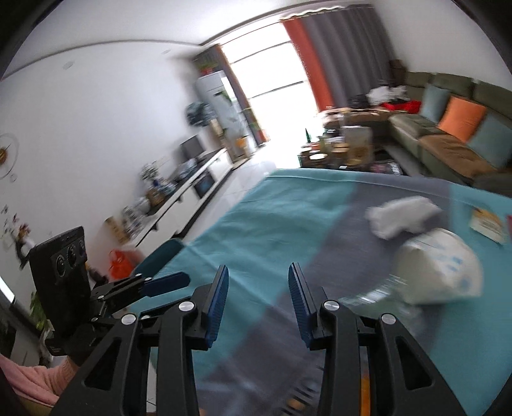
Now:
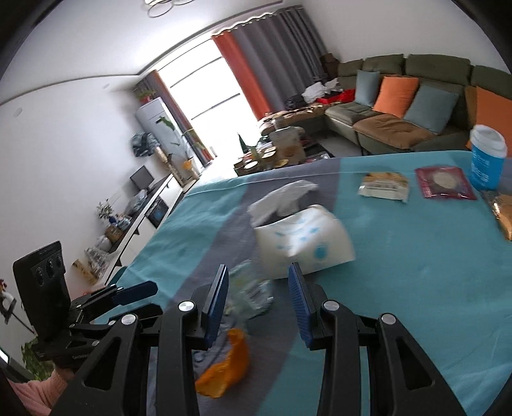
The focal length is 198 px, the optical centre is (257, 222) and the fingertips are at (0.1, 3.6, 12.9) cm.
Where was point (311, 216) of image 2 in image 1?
[450, 244]
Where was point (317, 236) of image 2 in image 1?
[463, 269]
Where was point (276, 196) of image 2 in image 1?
[406, 209]
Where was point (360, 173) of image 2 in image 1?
[468, 205]
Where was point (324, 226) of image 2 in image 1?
[467, 259]
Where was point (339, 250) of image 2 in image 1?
[476, 286]
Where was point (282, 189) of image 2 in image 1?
[412, 203]
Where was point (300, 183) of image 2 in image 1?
[425, 200]
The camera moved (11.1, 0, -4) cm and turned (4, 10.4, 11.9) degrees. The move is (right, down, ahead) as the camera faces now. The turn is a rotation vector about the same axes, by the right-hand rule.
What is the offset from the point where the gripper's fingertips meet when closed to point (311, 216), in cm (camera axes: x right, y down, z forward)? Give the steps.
Same point in image 1: (450, 244)
Lens distortion: too large to triangulate
Depth: about 18.8 cm
Right of the camera: about 5.3 cm
Down from the camera: about -0.5 cm
Offset = (right, down, depth) - fingertips = (5.3, -0.5, 18.8) - (0.1, 3.6, 12.9) = (5.2, -4.1, 5.9) cm
If I closed now, would that point be between the fingertips? no
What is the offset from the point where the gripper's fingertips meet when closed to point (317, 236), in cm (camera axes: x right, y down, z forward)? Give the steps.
Same point in image 1: (463, 269)
Lens distortion: too large to triangulate
Depth: about 16.1 cm
Right of the camera = (x - centre x) * depth / focal length = (317 - 257) * 16.1 / 198 = 4.9 cm
Down from the camera = (y - centre y) * depth / focal length = (236 - 222) * 16.1 / 198 = 1.1 cm
Offset = (right, down, depth) - fingertips = (4.9, 1.1, 16.1) - (0.1, 3.6, 12.9) = (4.8, -2.5, 3.2) cm
If I closed now, would that point be between the fingertips? no
